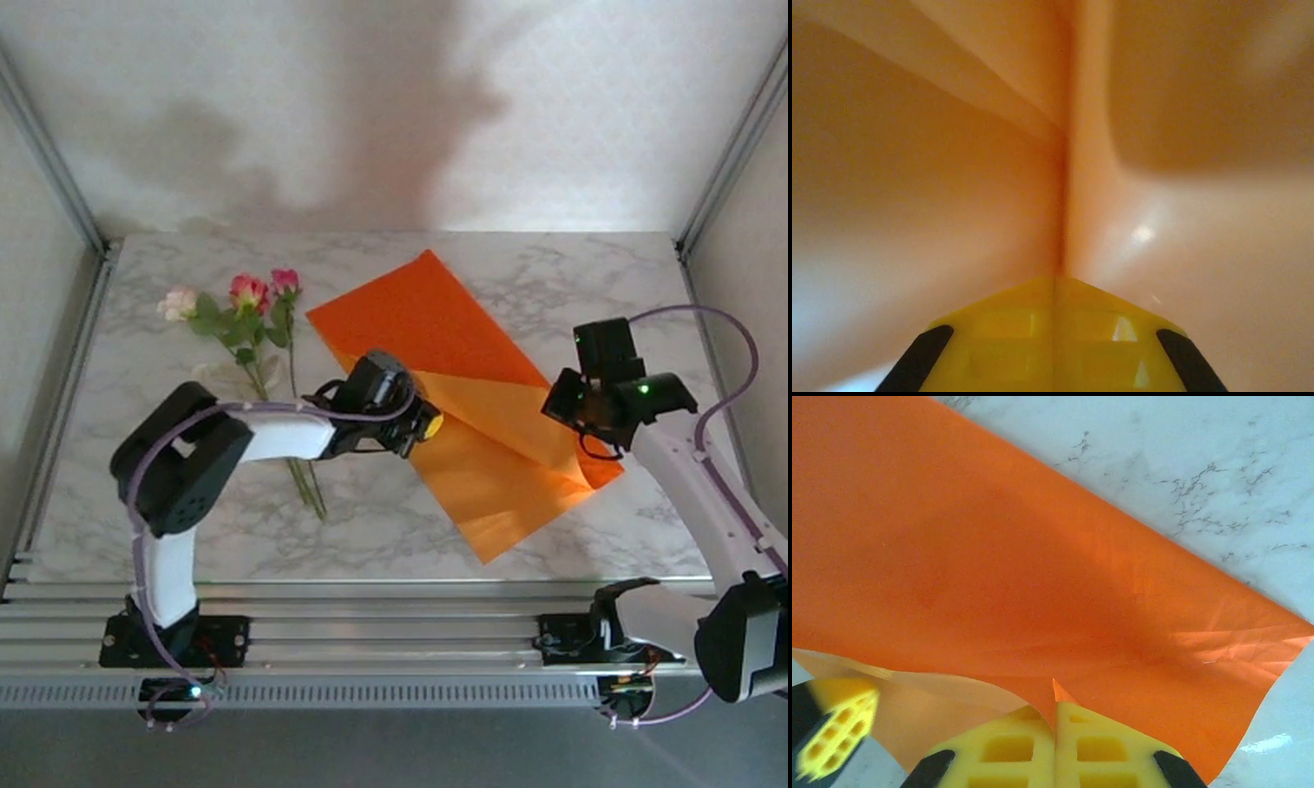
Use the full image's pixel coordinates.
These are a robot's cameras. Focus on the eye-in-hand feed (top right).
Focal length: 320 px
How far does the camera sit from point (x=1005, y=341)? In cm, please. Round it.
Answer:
6 cm
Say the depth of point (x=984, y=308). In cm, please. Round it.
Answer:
7 cm
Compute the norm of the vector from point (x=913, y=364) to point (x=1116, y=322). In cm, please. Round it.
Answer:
4 cm
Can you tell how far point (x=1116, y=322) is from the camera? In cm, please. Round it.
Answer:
7 cm
